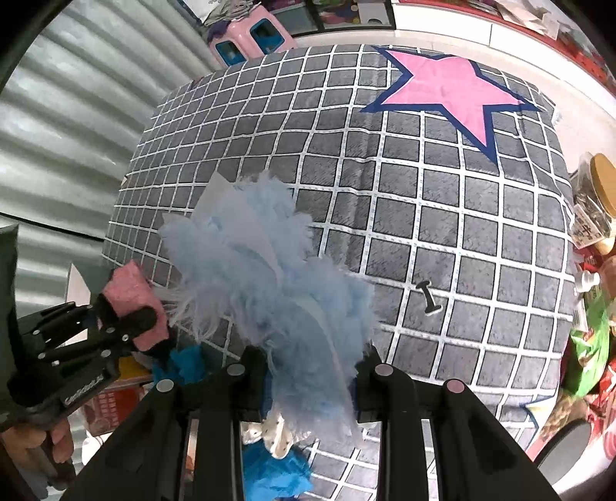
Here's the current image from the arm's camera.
Input: Could you estimate how far the spot at (148, 259) is from the camera? Round it. Tell me briefly.
Output: 0.31 m or so.
Input: How far is the spot at (315, 408) from where the picture was taken? Round it. Tell me briefly.
Output: Close to 0.08 m.
Input: Say which is more distant from the camera: the spot at (481, 286) or the spot at (311, 343). Tell me briefly.
Output: That's the spot at (481, 286).
Input: Which object, the spot at (394, 333) or the spot at (379, 87), has more distance to the camera? Tell me briefly.
Output: That would be the spot at (379, 87).
